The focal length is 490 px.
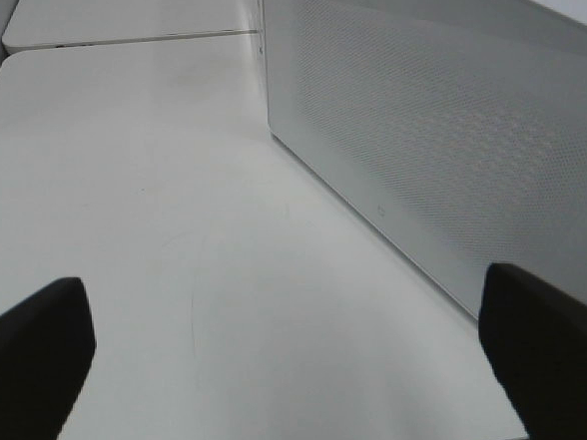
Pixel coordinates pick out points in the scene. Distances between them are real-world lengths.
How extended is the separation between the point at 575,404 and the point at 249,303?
0.333 metres

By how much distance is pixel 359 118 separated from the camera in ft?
1.296

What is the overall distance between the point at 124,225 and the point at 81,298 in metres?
0.368

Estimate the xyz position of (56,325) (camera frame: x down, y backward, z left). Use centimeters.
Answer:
(2.2, -10.4, 5.0)

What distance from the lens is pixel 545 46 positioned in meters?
0.240

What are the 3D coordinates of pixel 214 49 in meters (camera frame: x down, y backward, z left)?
(-0.236, -0.675, 0.110)

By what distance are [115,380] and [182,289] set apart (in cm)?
8.6

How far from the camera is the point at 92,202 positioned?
0.490m

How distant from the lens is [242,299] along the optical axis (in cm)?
41.2

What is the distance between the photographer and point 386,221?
17.36 inches

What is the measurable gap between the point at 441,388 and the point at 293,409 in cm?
10.7

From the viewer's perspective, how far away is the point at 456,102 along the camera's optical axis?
11.96 inches

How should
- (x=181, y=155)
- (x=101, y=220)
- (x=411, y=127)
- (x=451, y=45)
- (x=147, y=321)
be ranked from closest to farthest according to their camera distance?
(x=451, y=45) < (x=411, y=127) < (x=147, y=321) < (x=101, y=220) < (x=181, y=155)

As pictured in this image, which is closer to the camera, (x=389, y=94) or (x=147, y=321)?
(x=389, y=94)

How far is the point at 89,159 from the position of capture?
0.531 meters

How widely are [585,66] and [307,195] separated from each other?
29.1 centimetres

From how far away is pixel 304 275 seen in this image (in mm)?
426

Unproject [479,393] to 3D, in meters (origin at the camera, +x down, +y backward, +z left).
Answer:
(0.124, -0.360, -0.133)

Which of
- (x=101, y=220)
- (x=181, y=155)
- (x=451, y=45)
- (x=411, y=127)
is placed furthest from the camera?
(x=181, y=155)

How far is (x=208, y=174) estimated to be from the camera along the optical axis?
0.512m

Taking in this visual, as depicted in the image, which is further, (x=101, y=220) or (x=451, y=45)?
(x=101, y=220)

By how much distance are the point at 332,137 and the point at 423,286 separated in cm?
15.2

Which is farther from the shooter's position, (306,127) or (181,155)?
(181,155)
